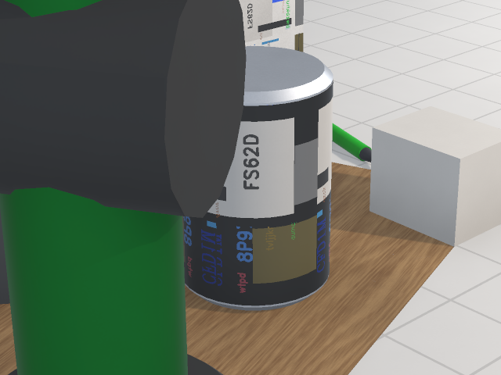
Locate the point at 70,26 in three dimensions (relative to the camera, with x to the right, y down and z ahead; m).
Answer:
(-0.052, -0.046, 0.346)

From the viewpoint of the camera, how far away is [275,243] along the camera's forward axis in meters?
0.553

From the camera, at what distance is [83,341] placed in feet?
1.276

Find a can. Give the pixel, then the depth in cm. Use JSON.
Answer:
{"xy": [270, 191], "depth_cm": 54.1}

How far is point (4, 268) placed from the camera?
0.570 m

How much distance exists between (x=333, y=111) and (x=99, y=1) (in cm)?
47.8

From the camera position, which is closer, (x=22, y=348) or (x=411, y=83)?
(x=22, y=348)

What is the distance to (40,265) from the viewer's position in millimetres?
381

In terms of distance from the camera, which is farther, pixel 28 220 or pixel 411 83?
pixel 411 83

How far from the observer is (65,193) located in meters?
0.368

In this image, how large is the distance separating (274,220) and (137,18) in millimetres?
220

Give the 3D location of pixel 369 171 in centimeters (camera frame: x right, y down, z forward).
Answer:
(7.1, -1.0, 72.0)

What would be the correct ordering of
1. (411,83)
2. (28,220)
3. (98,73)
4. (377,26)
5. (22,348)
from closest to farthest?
1. (98,73)
2. (28,220)
3. (22,348)
4. (411,83)
5. (377,26)

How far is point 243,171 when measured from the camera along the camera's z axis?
21.12 inches

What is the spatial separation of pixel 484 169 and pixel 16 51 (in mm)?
338

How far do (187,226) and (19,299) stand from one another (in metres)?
0.179

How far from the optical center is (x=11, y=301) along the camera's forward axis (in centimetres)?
40.2

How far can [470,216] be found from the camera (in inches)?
24.83
